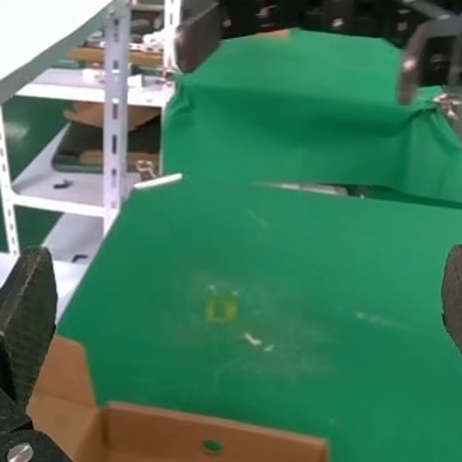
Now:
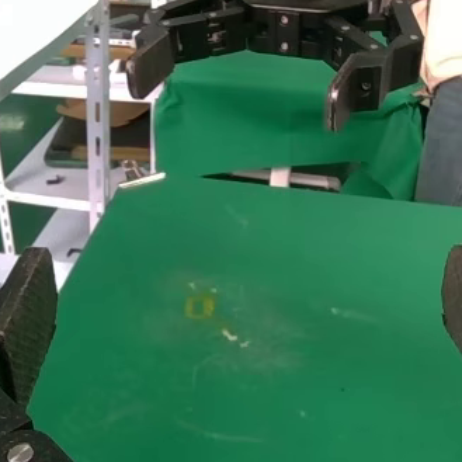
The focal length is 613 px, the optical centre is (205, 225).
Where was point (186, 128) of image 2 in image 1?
[197, 132]
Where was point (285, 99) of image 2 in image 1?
[299, 104]
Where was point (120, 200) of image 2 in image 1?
[135, 200]
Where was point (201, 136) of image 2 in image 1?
[213, 141]
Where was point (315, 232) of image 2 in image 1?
[336, 235]
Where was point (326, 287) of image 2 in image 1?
[350, 291]
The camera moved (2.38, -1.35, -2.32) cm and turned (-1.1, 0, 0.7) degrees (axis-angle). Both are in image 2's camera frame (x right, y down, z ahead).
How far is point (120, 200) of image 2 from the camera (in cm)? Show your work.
Match in image 1: (135, 200)
Lens distortion: small
With the camera's turn undone = (135, 200) rotated by (1.1, 0, -0.7) degrees = (135, 189)
Parallax in x = 135 − 120 = 15 px
Pixels from centre = 135 − 205 = -70 px
Depth = (focal length × move right − pixels from centre × move ahead) ÷ parallax = (613 × 2.38 − (-70) × (-2.32)) ÷ 15 = (1458.94 − 162.4) ÷ 15 = 1296.54 ÷ 15 = 86.4 cm
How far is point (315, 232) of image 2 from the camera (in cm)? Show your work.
Match in image 1: (336, 235)
Lens distortion: small
With the camera's turn undone = (336, 235) rotated by (1.1, 0, -0.7) degrees = (336, 222)
Parallax in x = 336 − 315 = 21 px
Pixels from centre = 336 − 205 = 131 px
Depth = (focal length × move right − pixels from centre × move ahead) ÷ parallax = (613 × 2.38 − 131 × (-2.32)) ÷ 21 = (1458.94 − (-303.92)) ÷ 21 = 1762.86 ÷ 21 = 83.9 cm
